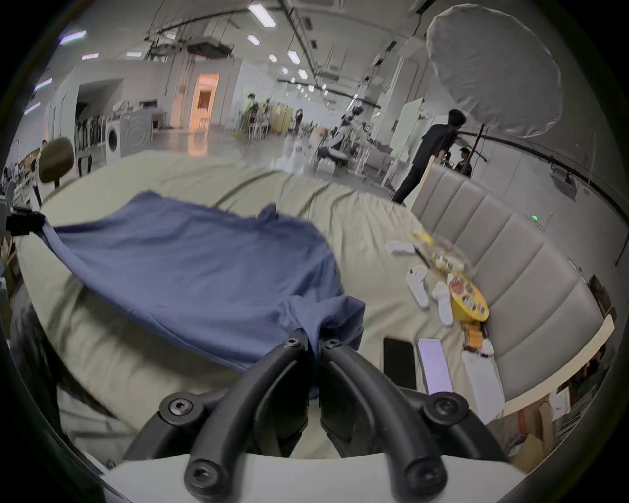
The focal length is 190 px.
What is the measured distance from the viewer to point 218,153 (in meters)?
3.071

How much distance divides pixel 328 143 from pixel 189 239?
13.567 feet

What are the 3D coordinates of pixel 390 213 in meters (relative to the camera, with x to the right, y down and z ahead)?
(0.392, -0.196, 0.893)

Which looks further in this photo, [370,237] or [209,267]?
[370,237]

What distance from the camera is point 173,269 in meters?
0.300

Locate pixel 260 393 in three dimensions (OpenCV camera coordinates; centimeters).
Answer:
(-2.0, 5.2, 5.4)

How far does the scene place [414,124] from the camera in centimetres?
269.8

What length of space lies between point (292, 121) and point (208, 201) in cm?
703.9

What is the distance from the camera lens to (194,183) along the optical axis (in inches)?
23.65

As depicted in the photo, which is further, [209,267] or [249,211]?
[249,211]

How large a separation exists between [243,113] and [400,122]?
5.166m

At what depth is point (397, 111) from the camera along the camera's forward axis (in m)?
4.151

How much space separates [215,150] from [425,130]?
4.178 meters

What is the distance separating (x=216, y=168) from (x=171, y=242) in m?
0.600

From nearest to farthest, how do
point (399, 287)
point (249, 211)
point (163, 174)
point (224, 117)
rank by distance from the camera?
point (399, 287)
point (249, 211)
point (163, 174)
point (224, 117)

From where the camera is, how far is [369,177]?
395.8 centimetres

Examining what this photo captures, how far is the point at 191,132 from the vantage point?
171.86 inches

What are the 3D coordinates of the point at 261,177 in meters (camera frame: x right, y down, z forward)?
(-0.247, -0.345, 0.801)

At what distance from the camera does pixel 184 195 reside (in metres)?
0.516

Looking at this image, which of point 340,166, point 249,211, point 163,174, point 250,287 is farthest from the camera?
point 340,166

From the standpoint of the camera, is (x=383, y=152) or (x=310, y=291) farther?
(x=383, y=152)

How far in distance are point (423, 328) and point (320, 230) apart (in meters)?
0.394

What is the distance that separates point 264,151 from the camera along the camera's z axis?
3790mm
